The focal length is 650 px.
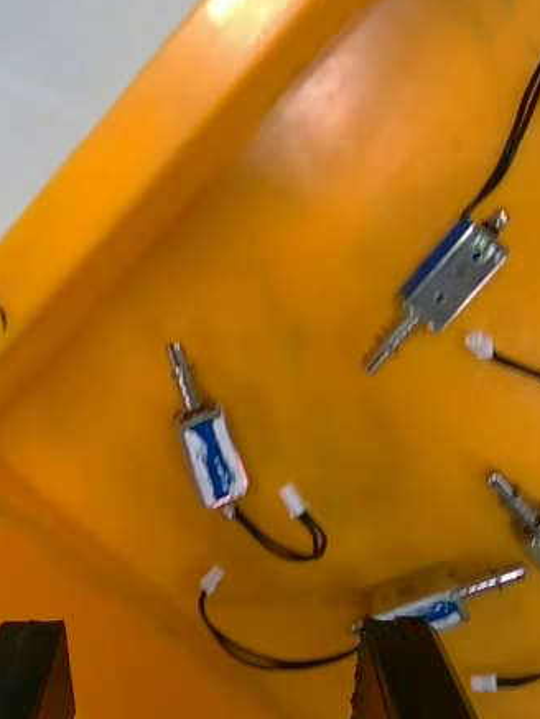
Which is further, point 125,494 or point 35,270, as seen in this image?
point 125,494

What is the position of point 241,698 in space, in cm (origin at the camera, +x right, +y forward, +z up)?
(-1.0, 22.8, -11.8)

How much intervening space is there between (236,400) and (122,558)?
0.072m

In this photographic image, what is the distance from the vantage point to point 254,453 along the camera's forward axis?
21.5cm

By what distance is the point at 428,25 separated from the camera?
6.93 inches

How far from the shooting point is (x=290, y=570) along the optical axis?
0.749ft

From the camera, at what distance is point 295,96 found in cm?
18.1

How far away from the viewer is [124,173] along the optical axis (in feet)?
0.410

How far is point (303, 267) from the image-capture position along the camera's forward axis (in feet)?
0.643

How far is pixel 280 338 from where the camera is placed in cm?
20.3

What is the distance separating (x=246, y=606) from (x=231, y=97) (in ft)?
0.577

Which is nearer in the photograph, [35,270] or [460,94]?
[35,270]

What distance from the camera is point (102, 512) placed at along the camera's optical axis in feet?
0.724

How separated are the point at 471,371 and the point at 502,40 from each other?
9.5 centimetres

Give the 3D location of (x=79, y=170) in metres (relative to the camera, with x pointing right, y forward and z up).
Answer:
(-0.038, 0.125, 0.038)

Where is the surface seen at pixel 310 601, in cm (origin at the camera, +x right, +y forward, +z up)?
(1.4, 23.2, -8.5)

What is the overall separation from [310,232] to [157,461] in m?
0.090

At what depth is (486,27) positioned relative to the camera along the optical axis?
17.7cm

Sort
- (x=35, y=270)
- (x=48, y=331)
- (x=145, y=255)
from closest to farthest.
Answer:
(x=35, y=270) < (x=48, y=331) < (x=145, y=255)

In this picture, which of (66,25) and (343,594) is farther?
(343,594)

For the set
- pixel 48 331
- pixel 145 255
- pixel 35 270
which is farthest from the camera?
pixel 145 255

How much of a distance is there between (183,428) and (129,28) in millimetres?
116

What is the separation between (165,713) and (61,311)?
127mm
